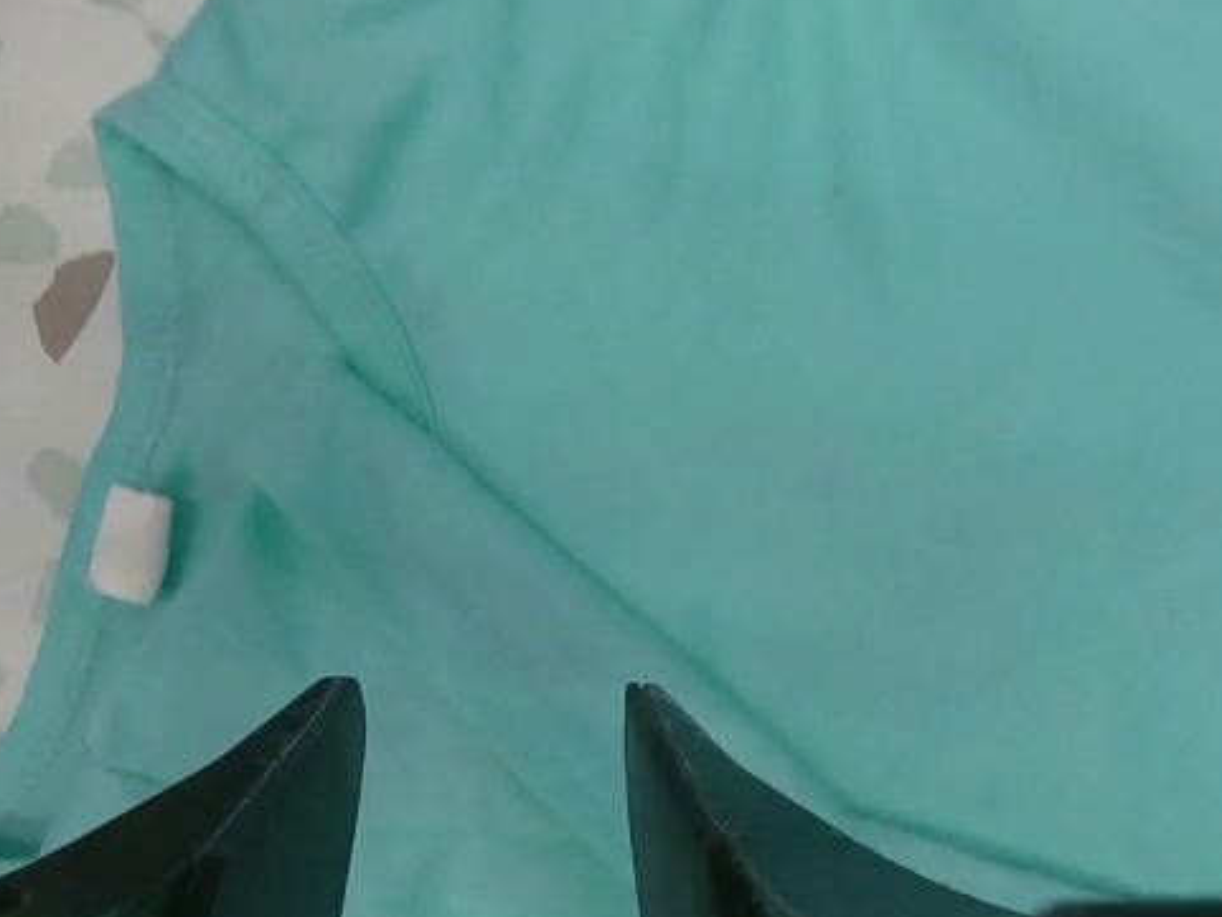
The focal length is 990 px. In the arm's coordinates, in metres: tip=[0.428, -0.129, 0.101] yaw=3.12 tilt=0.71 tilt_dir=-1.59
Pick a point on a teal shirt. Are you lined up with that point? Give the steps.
Teal shirt: at (791, 323)
Going straight down, the gripper lands at: (506, 591)
Gap right in the picture ≈ 0.065 m
Gap up in the picture ≈ 0.061 m
Picture right, in the arm's axes = (cos(yaw), sin(yaw)) = (cos(3.12), sin(3.12)) = (-1.000, 0.022)
Picture up, in the arm's axes = (-sin(yaw), cos(yaw)) = (-0.022, -1.000)
Move = gap right × picture right + gap up × picture up = 0.065 × (-1.000, 0.022) + 0.061 × (-0.022, -1.000) = (-0.066, -0.060) m
Target = tip + move = (0.428, -0.129) + (-0.066, -0.060) = (0.362, -0.189) m
Length of the move = √((-0.066)² + (-0.060)²) = 0.089 m
Lined up (within 0.02 m)? 0.089 ≥ 0.02, so no
